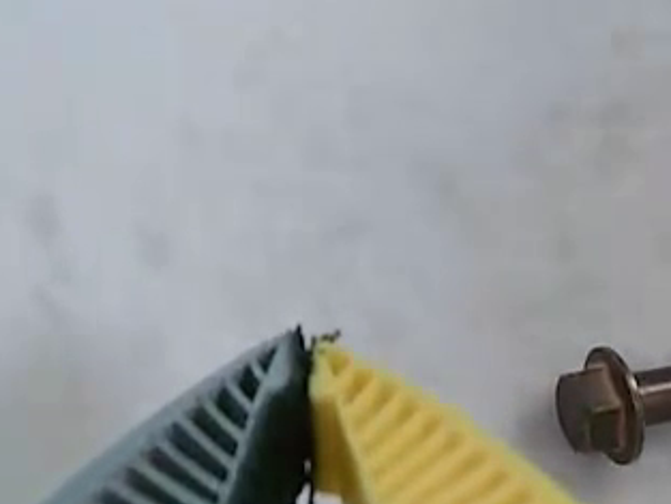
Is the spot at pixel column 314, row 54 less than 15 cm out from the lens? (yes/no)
No.
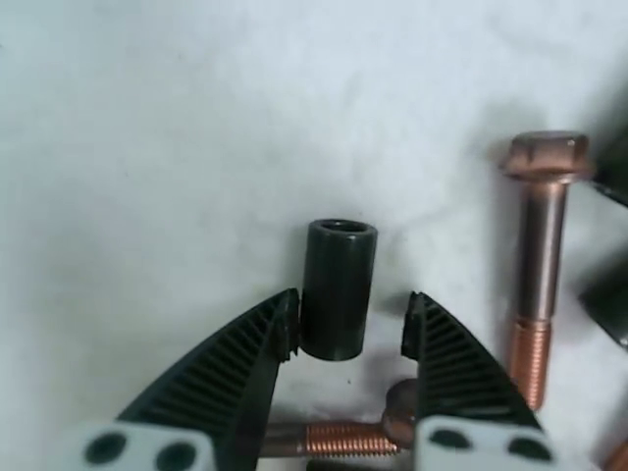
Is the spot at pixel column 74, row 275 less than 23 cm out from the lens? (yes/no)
Yes.
